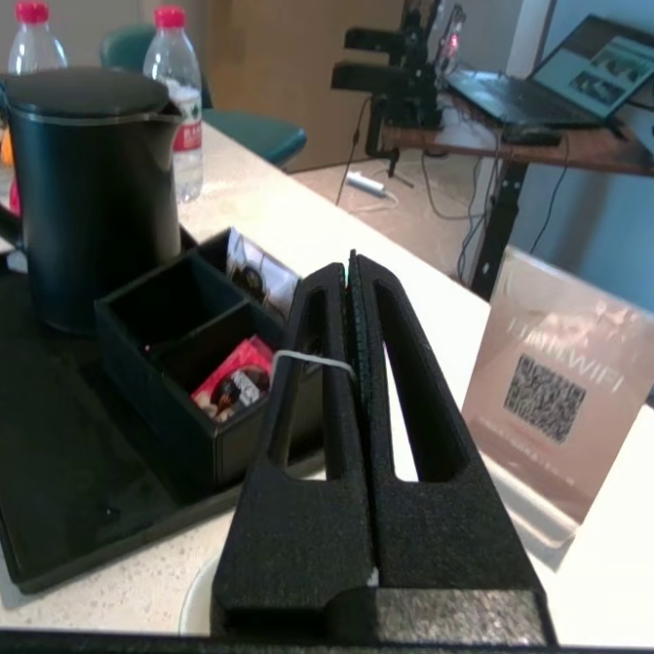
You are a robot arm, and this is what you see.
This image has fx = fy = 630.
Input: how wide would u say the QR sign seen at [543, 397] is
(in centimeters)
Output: 4.2cm.
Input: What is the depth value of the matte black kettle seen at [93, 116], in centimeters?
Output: 43.8cm.
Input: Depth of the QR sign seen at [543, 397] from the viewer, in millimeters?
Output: 376mm.
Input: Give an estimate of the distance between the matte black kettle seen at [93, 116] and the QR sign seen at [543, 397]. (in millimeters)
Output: 352mm.
